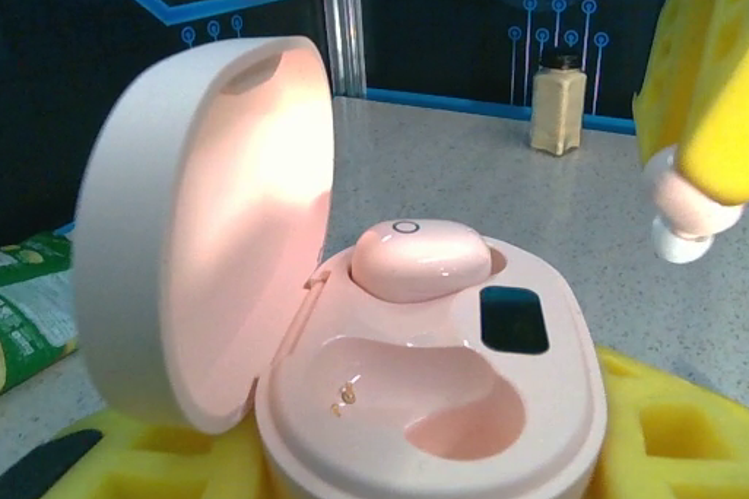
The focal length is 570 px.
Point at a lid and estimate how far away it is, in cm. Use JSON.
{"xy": [203, 207], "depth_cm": 6.2}
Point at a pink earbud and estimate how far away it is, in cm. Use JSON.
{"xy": [405, 258], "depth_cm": 8.1}
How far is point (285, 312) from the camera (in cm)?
7.5
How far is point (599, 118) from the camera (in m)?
0.71
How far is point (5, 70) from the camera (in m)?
0.45
